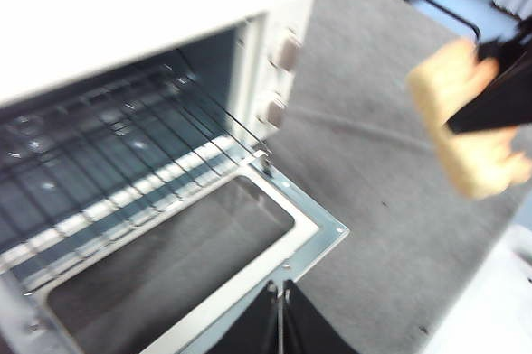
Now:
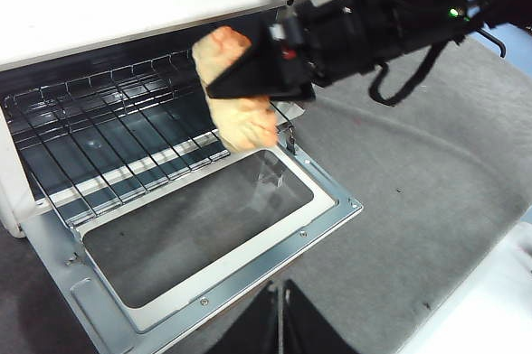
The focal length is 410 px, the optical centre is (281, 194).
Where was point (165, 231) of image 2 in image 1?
[137, 277]
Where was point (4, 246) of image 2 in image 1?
out of view
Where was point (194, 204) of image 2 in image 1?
[169, 242]
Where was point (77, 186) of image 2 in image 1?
[33, 239]
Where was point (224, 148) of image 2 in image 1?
[193, 180]
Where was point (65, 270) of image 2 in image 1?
[28, 338]
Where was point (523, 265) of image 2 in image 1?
[519, 273]
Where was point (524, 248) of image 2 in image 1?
[519, 255]
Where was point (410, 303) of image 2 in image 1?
[406, 329]
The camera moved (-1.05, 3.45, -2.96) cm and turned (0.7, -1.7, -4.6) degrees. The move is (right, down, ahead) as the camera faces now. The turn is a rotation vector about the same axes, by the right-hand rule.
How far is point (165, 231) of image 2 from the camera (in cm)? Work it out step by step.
Same point in image 1: (137, 277)
Lens distortion: small
Without the rotation = (137, 277) rotated by (-0.7, 1.7, 4.6) degrees = (144, 270)
Disparity in y = 270 - 231 = 39 px
Pixels from centre = 270 - 194 = 76 px
Depth = (focal length * move down - pixels from centre * move ahead) / disparity = (410 * 3.45 - 76 * (-2.96)) / 39 = (1414.5 - (-224.96)) / 39 = 1639.46 / 39 = 42.0 cm
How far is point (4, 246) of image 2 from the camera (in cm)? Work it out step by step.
Same point in image 1: out of view, so can't triangulate
Depth ~ 37.1 cm
